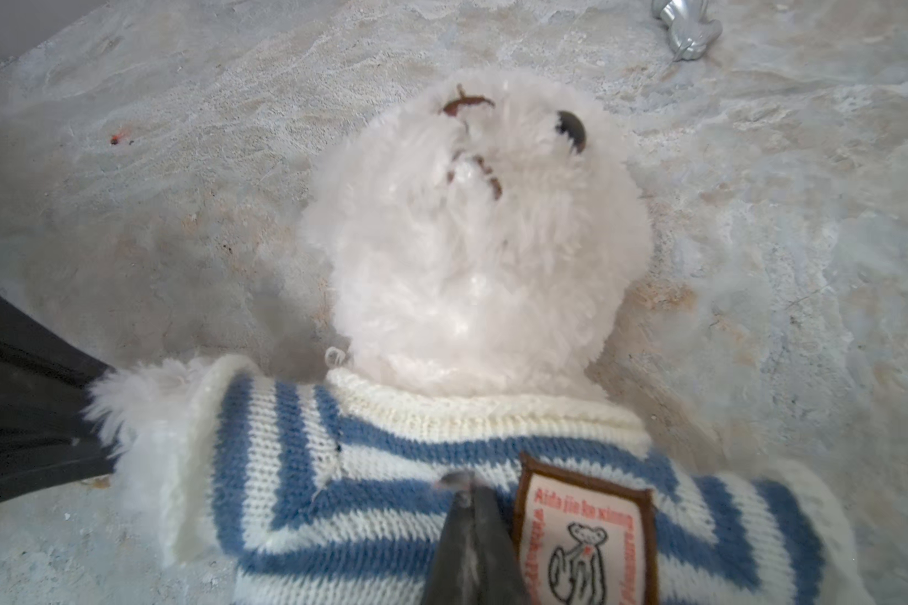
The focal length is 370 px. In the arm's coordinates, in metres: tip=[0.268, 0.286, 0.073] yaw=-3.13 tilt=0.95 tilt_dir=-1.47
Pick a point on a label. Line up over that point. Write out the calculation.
Label: pixel (584, 534)
Spot straight below the gripper: (482, 510)
Error right in the picture: about 0.028 m
Error up in the picture: about -0.004 m
Picture right, in the arm's axes = (cos(yaw), sin(yaw)) = (cos(-3.13), sin(-3.13)) = (-1.000, -0.012)
Picture up, in the arm's axes = (-sin(yaw), cos(yaw)) = (0.012, -1.000)
Move = error right * picture right + error up * picture up = 0.028 * (-1.000, -0.012) + (-0.004) * (0.012, -1.000) = (-0.028, 0.004) m
Target = tip + move = (0.268, 0.286) + (-0.028, 0.004) = (0.240, 0.290) m
Length of the move = sqrt((-0.028)^2 + 0.004^2) = 0.028 m
Lined up already (within 0.02 m)? 0.028 >= 0.02, so no
